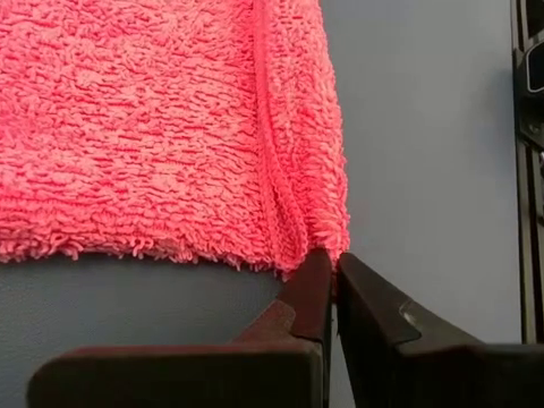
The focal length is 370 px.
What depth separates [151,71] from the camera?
0.11m

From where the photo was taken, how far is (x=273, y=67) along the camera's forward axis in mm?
124

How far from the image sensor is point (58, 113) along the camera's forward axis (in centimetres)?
9.9

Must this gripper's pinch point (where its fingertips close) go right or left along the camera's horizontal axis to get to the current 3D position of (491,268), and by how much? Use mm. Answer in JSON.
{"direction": "right", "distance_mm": 80}

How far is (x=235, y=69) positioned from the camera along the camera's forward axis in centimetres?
12.6

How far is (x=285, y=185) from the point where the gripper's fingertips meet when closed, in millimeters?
30

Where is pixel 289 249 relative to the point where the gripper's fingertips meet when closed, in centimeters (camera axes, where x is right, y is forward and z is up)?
(-1.3, 0.4, 0.6)

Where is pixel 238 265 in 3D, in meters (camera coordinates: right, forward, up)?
(-0.010, 0.109, -0.018)

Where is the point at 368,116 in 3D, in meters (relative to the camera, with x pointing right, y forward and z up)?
(0.041, 0.151, 0.037)

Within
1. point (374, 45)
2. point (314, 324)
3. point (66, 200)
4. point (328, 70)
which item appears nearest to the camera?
point (314, 324)

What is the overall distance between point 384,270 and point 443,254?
34mm

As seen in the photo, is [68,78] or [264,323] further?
[68,78]

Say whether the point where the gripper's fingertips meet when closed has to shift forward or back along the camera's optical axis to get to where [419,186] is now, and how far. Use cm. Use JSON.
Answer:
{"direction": "forward", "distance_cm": 4.3}

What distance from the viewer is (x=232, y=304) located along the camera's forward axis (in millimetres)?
105

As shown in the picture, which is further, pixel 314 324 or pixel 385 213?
pixel 385 213

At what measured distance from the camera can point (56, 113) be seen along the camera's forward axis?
98 mm

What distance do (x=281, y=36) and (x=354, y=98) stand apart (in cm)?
4.1

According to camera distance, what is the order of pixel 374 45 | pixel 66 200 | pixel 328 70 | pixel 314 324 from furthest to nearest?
pixel 374 45, pixel 328 70, pixel 66 200, pixel 314 324

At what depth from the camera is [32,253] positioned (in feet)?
0.29

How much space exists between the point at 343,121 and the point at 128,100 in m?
0.08

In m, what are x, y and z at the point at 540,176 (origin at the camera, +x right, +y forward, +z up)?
(0.157, 0.203, 0.016)

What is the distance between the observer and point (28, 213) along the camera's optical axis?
0.09 m

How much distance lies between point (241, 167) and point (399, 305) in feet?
0.21

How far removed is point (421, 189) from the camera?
0.495ft

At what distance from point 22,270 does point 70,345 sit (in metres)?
0.02

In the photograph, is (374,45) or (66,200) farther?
(374,45)
